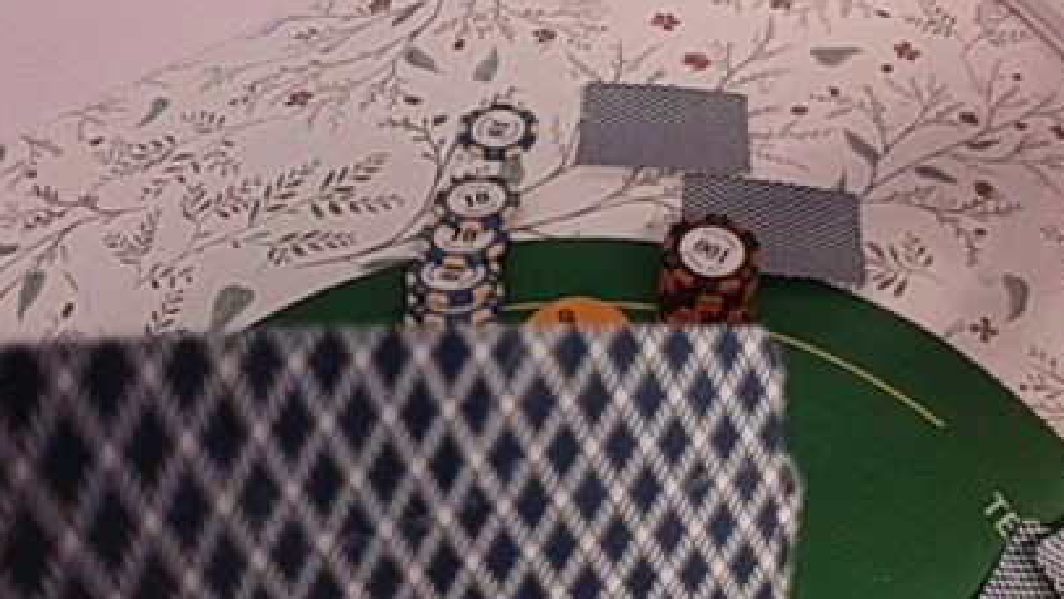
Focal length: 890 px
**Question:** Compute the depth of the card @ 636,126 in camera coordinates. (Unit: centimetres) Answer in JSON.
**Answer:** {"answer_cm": 43.9}

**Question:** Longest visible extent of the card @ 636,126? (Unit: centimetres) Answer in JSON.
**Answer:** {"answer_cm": 8.3}

